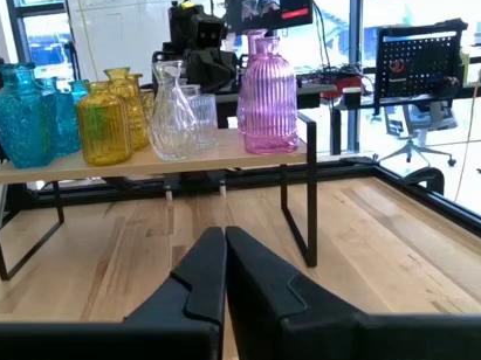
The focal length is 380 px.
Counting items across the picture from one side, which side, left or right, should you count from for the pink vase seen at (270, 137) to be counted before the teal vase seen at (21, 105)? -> right
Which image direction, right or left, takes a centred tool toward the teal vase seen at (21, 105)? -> left
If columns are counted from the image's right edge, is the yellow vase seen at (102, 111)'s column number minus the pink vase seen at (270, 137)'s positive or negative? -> positive
